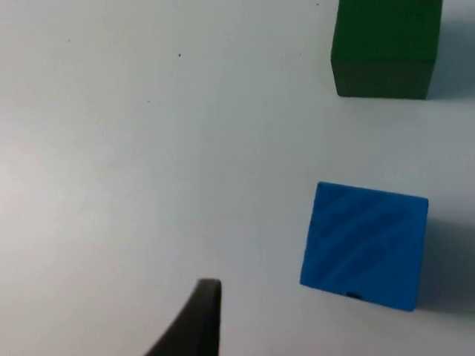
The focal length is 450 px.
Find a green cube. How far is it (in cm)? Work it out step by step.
Pixel: (384, 47)
Edge pixels: (332, 46), (437, 50)
Size in pixels = sqrt((437 - 332)**2 + (50 - 46)**2) = 105 px
Actual size ~ 4.9 cm
Distance from the camera = focal length * actual size / size in pixels = 450 * 4.9 / 105 = 21.0 cm
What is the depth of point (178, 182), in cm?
29.3
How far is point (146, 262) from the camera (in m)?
0.286
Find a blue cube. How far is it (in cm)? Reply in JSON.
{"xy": [364, 245], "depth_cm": 19.6}
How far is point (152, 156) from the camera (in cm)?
30.2
